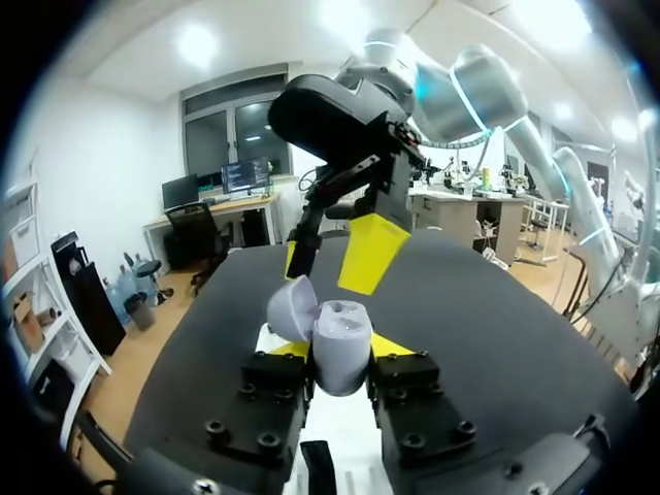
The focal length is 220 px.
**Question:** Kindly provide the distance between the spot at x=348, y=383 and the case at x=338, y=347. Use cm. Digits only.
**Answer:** 2.3

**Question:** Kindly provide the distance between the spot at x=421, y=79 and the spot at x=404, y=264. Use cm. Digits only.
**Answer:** 36.6

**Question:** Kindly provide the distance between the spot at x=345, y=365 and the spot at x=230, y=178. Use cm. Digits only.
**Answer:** 255.0

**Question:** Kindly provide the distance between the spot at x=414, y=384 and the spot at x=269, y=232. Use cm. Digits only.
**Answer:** 219.9

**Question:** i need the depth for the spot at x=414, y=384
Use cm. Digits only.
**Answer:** 7.1

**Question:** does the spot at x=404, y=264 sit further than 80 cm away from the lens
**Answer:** no

